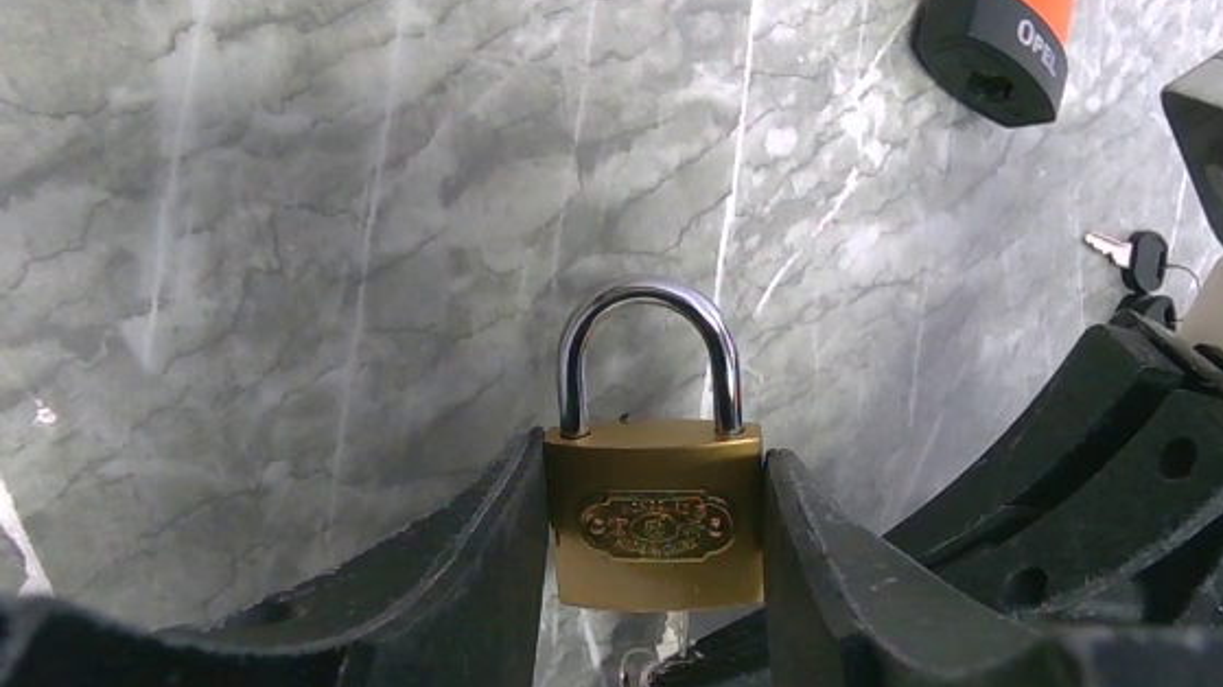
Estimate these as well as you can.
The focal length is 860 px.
If this photo were flipped top to bottom, would the key near (1140,257) appear to the right or left of the brass padlock near (653,497)?
right
Moving the brass padlock near (653,497) and the key near (1140,257) only sideways so that one eclipses the other as seen from the camera, which does the eclipsing, the key near (1140,257) or the brass padlock near (653,497)?
the brass padlock
Which direction, left or right, must x grow across the image so that the brass padlock near (653,497) gets a smaller x than the key near (1140,257)?
right
